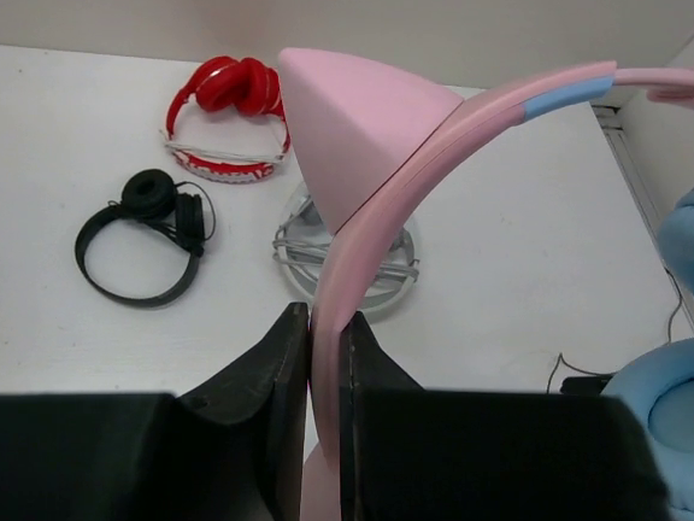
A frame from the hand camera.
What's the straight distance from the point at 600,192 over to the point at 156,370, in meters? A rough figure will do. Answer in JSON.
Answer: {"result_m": 0.79}
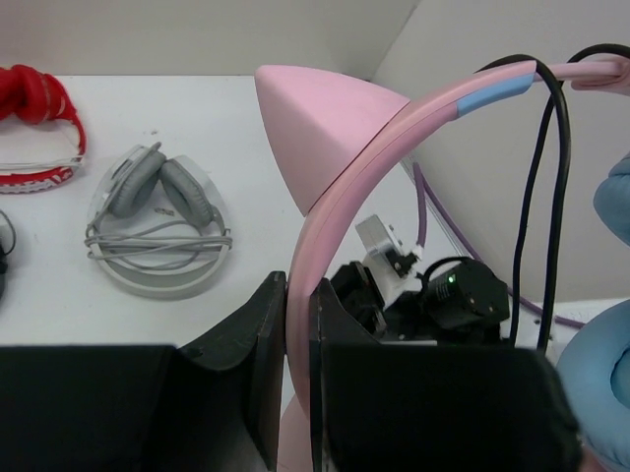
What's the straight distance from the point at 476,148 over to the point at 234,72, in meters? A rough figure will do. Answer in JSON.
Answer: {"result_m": 0.55}
